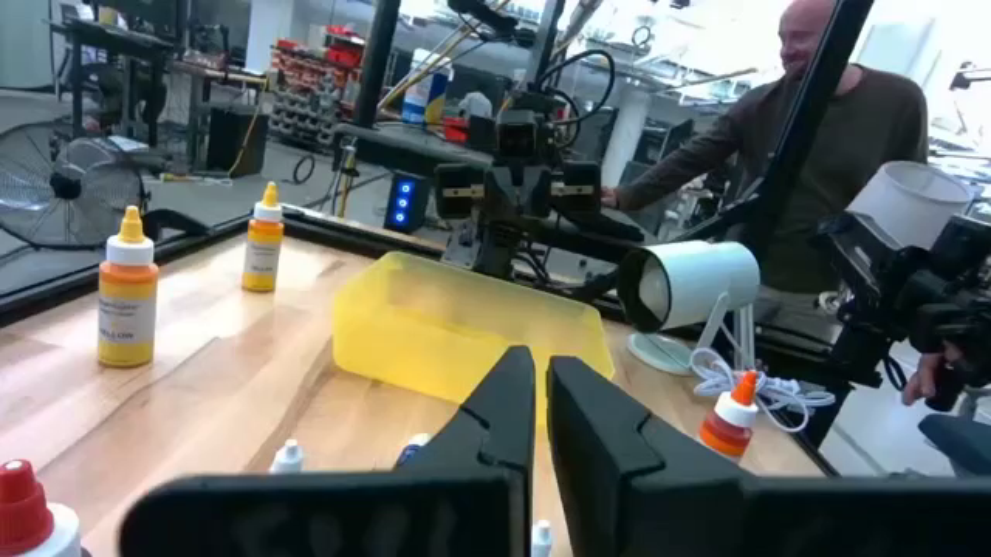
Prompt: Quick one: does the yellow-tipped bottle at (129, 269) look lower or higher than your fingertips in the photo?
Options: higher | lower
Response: higher

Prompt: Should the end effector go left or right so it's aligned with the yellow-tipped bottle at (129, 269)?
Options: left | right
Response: left

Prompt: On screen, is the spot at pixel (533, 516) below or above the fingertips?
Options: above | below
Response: below

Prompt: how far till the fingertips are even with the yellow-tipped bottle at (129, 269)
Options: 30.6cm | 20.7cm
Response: 20.7cm

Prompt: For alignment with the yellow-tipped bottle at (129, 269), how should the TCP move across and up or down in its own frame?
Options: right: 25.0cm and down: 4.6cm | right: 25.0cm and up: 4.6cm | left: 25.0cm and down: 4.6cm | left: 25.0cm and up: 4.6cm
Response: left: 25.0cm and down: 4.6cm

